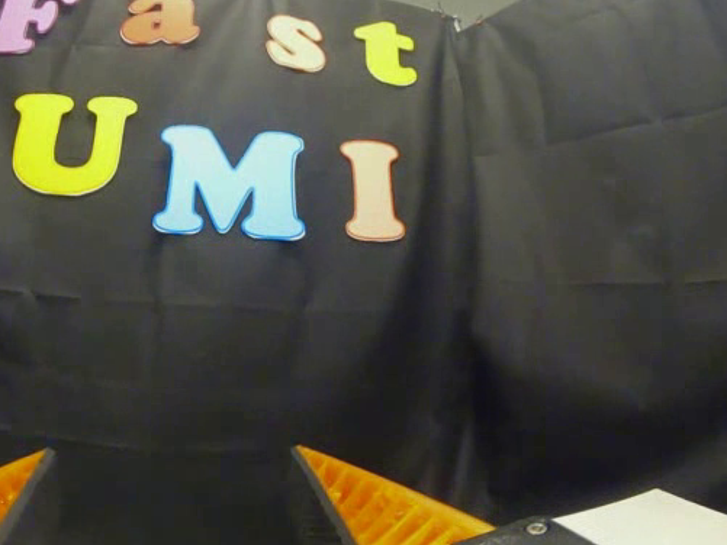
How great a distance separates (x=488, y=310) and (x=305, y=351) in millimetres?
471

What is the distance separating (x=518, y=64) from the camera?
1.35m

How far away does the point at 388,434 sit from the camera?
122.4cm

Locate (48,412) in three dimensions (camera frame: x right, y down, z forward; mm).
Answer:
(-676, 382, 854)

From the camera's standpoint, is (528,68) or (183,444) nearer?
(183,444)

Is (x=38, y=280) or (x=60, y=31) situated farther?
(x=60, y=31)

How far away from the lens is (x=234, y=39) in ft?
4.03

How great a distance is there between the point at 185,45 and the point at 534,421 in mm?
1453

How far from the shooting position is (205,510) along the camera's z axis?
985 millimetres

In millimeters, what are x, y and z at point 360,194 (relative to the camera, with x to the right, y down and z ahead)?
(-1, -233, 1259)

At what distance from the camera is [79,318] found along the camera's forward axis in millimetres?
916

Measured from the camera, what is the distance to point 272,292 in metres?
1.12

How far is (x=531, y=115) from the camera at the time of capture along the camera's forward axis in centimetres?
127.0

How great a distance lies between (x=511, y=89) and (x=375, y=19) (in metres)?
0.55

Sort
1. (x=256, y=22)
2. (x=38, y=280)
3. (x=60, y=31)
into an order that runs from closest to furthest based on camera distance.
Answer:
(x=38, y=280) < (x=60, y=31) < (x=256, y=22)

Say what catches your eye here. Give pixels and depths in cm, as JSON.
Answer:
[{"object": "black cloth wall", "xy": [176, 354], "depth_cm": 99.9}]

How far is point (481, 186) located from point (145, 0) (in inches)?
47.24

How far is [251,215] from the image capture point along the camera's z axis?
1127mm
